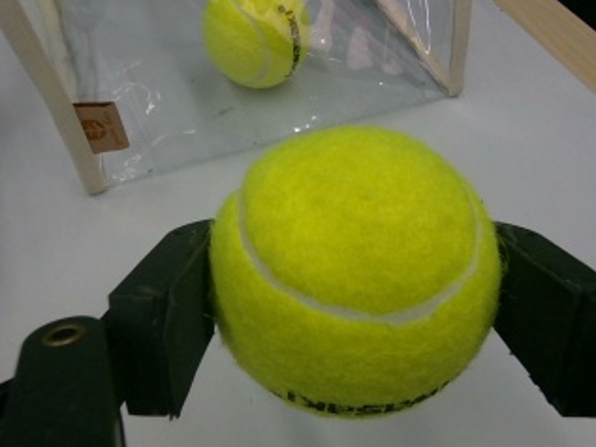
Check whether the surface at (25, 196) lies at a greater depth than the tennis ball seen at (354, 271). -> yes
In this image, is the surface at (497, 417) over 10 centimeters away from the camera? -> yes
